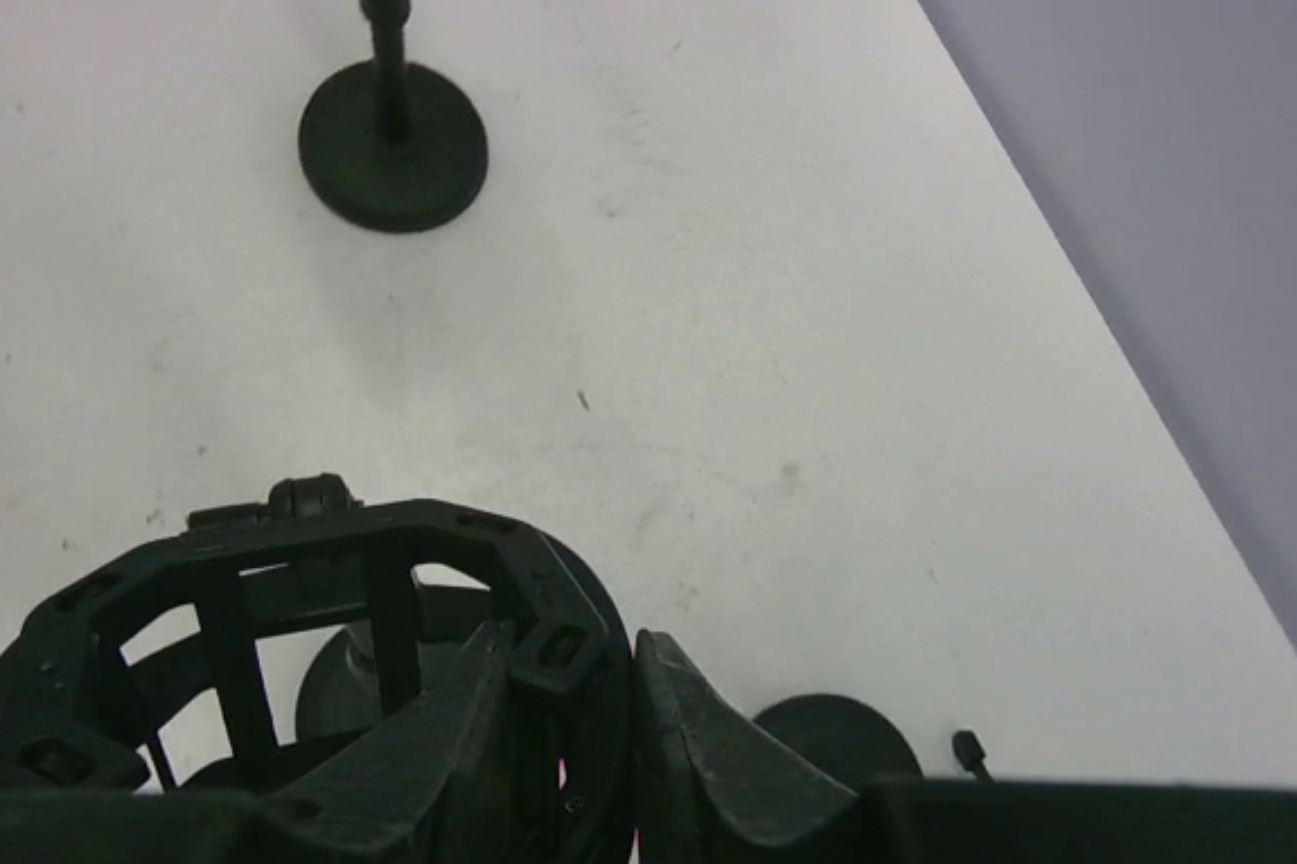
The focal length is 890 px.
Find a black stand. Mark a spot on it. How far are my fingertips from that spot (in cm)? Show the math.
Where the fingertips would meet: pixel (575, 650), depth: about 14.9 cm
Black stand: pixel (389, 136), depth: about 50.4 cm
Ahead = object depth - fingertip depth = 50.4 - 14.9 = 35.5 cm
Right of the fingertips: about -11.4 cm
Down from the fingertips: about -24.8 cm
Total distance = sqrt(ahead^2 + right^2 + down^2) = sqrt(35.5^2 + (-11.4)^2 + (-24.8)^2) = 44.8 cm
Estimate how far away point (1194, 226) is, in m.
0.521
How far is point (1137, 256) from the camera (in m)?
0.560
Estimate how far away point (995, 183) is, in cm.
60.1
